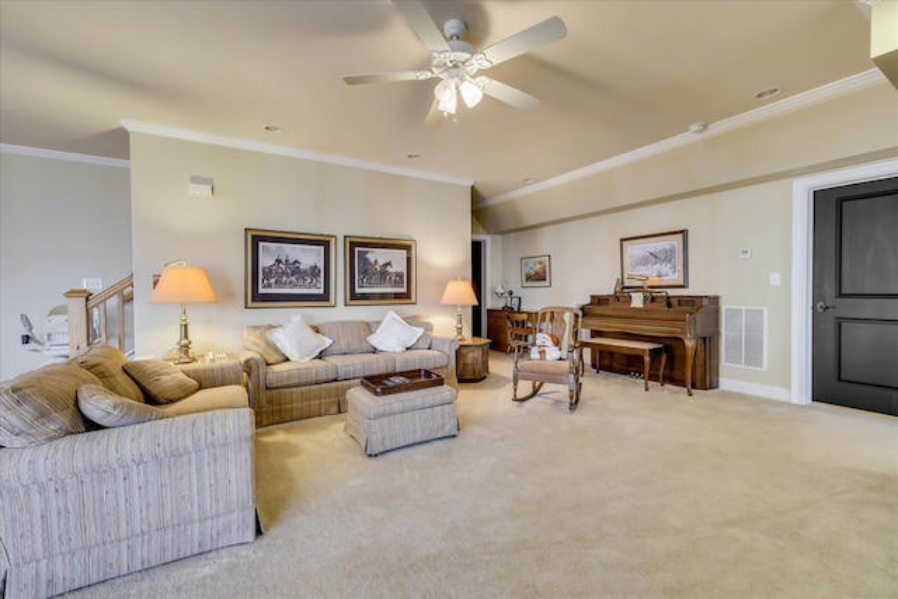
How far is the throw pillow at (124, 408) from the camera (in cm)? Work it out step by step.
Edges: (81, 386), (166, 417)
Physical span ≈ 39.2 cm
Apparent span = sqrt((166 - 81)^2 + (417 - 386)^2) = 90 px
Focal length ≈ 400 px
Distance from the camera = focal length * physical span / apparent span = 400 * 39.2 / 90 = 174.2 cm
